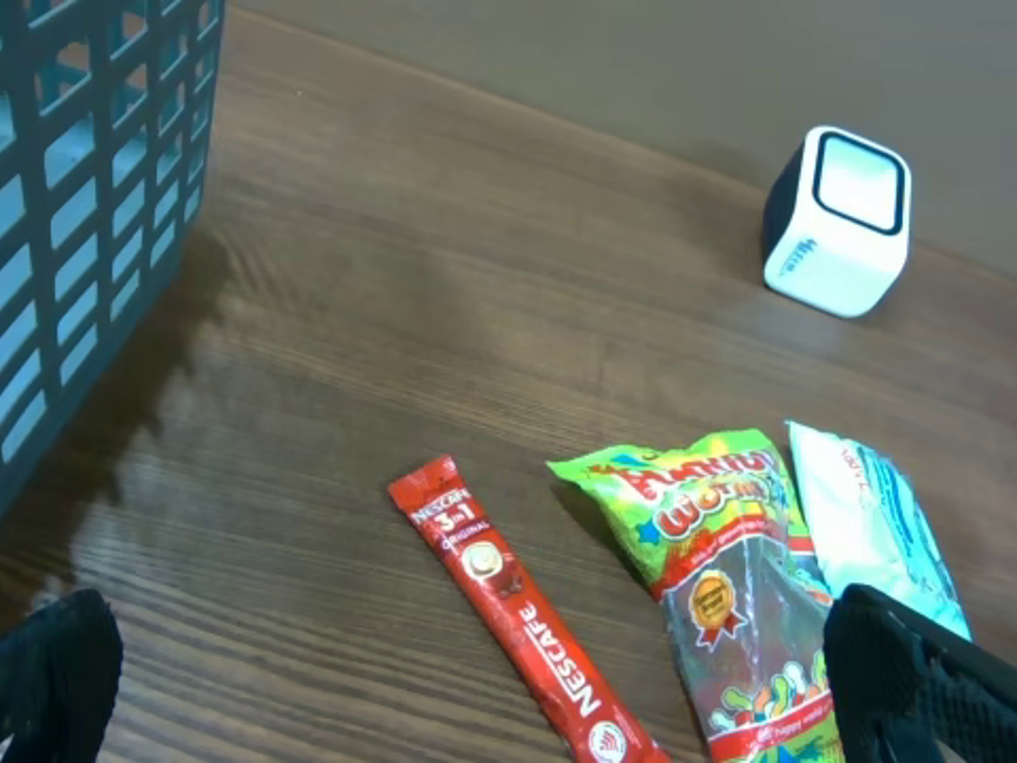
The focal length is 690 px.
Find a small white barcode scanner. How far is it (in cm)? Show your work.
Position in the image: (840, 202)
Opposite edges: (808, 301), (872, 142)
Size in the image = sqrt((872 - 808)**2 + (301 - 142)**2) = 171 px
Actual size ~ 13.5 cm
Distance from the camera = focal length * actual size / size in the image = 690 * 13.5 / 171 = 54.5 cm
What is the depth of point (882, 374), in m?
0.489
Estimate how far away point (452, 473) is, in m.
0.324
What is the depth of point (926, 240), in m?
0.652
